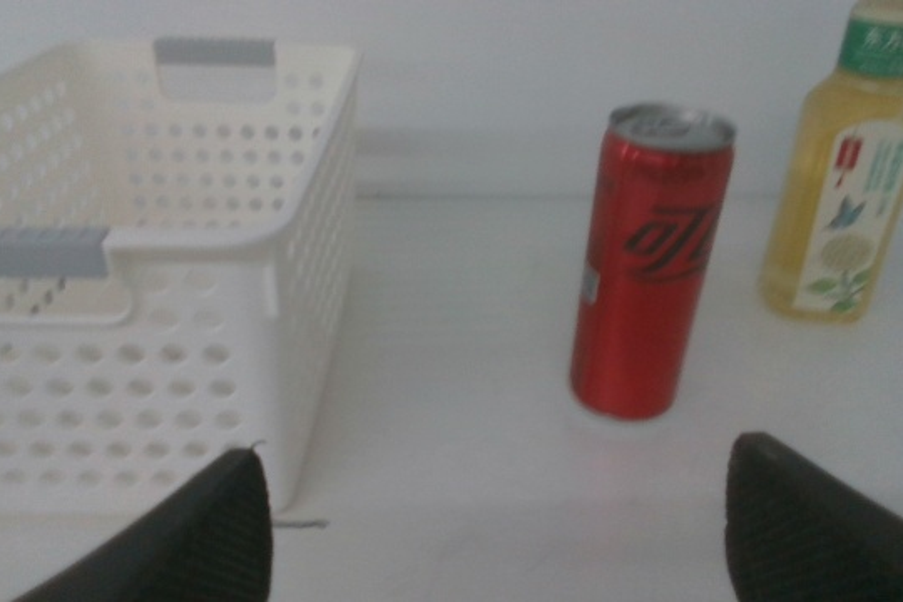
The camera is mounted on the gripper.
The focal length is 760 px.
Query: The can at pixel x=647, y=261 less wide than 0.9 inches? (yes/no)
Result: no
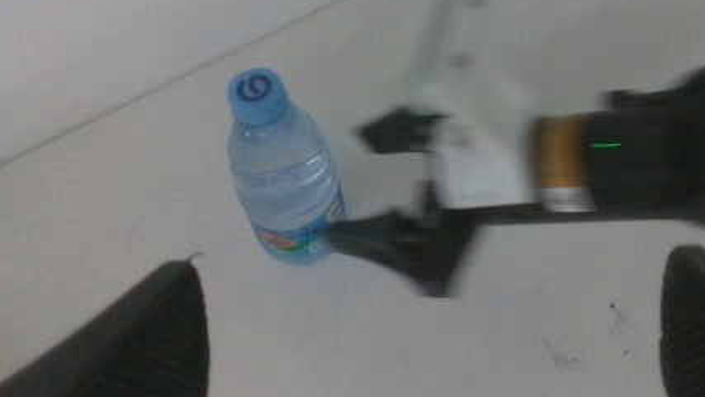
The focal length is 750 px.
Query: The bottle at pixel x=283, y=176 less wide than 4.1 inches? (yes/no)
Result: yes
